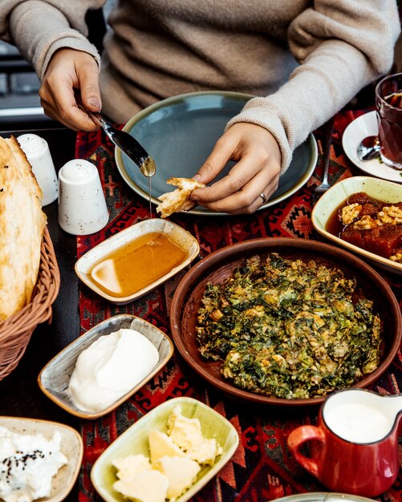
For this image, determine the depth of point <286, 63>. Tell me briefly.
Around 116.2 centimetres.
Based on this photo, what's the distance between the bowl of white cheese at <105, 366> and the chopped greens at <290, 328>? Tell me briefly.
18.4 centimetres or so.
How much distance separates the camera from the fork at <326, 158>? Answer in a sentence.
That's 103.0 centimetres.
I'm trying to tell which is farther from the camera, the bowl of white cheese at <105, 366> or the white salt shaker at <81, 198>. Answer in a sentence.
The more distant is the white salt shaker.
If you stretched a string from the butter slice at <192, 438> straight to the teal ceramic plate at <195, 141>, how long would it be? Tell me briefly.
About 45.4 centimetres, straight-line.
